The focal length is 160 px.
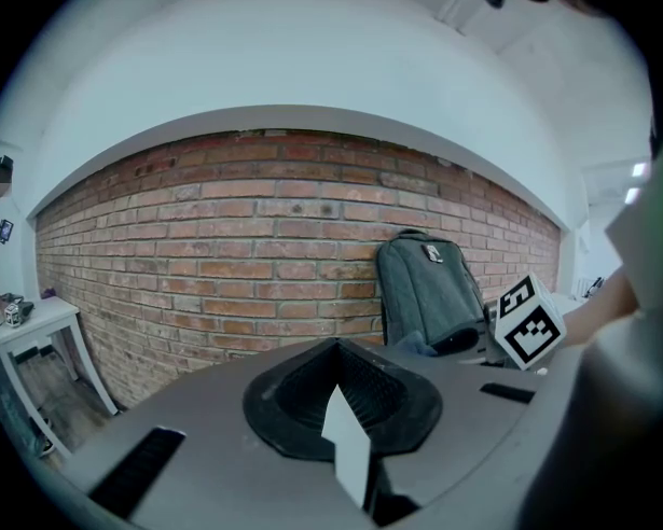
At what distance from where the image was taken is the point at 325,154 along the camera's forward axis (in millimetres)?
422

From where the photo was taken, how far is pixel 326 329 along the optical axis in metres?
0.476

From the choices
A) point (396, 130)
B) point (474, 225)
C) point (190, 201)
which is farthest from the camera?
point (474, 225)

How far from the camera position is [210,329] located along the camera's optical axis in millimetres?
424

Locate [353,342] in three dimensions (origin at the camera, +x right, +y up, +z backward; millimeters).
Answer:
(14, -51, -101)

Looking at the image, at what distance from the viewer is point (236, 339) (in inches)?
17.31

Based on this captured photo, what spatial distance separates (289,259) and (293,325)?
200mm

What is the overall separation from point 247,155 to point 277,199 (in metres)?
0.173

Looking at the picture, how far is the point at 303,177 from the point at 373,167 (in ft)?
0.716

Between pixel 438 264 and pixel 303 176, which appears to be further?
pixel 303 176

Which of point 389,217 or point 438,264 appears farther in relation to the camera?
point 389,217

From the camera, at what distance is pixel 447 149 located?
37.5 cm

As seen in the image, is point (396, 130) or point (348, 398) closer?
point (348, 398)

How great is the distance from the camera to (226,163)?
38.4 cm

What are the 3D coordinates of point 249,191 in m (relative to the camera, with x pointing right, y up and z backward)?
(-0.232, 0.209, -0.405)

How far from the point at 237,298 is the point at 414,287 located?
46.3 centimetres

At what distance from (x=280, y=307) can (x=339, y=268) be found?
20.4cm

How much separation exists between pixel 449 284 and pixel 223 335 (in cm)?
63.6

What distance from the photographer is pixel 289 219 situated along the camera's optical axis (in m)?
0.432

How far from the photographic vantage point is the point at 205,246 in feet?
1.315

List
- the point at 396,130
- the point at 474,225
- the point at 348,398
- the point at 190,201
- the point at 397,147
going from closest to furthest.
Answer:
1. the point at 348,398
2. the point at 396,130
3. the point at 190,201
4. the point at 397,147
5. the point at 474,225

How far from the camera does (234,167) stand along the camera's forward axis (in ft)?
1.277

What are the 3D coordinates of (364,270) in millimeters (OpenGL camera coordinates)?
(100, -18, -476)
